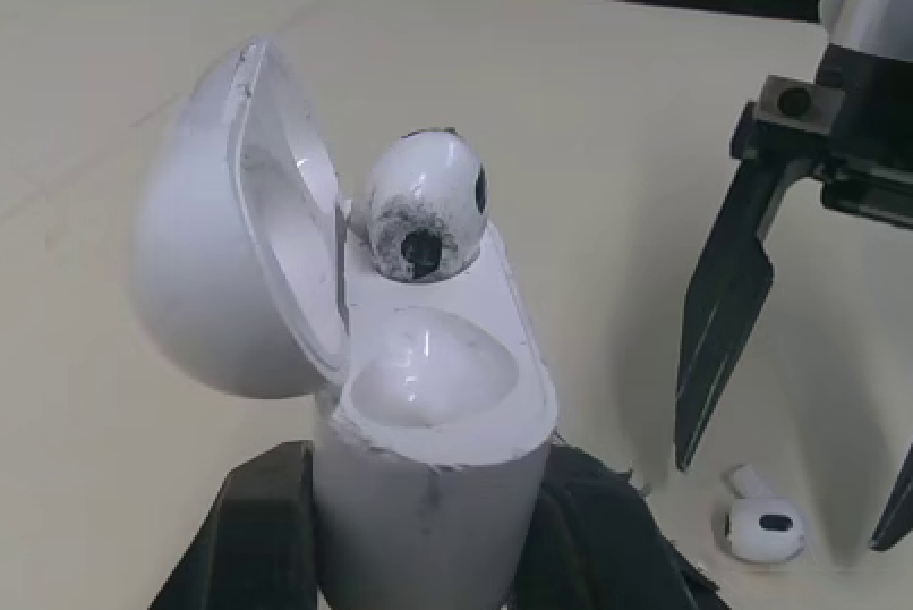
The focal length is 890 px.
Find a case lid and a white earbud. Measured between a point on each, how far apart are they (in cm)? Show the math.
Case lid: pixel (241, 221), depth ≈ 6.4 cm
White earbud: pixel (766, 524), depth ≈ 20.4 cm
Gap across the image ≈ 11.4 cm
Depth gap = 20.4 - 6.4 = 14.0 cm
Total distance = sqrt(gap across the image^2 + depth gap^2) = sqrt(11.4^2 + 14.0^2) = 18.1 cm
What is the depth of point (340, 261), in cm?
8.2
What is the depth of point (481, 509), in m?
0.071
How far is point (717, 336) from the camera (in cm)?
19.7
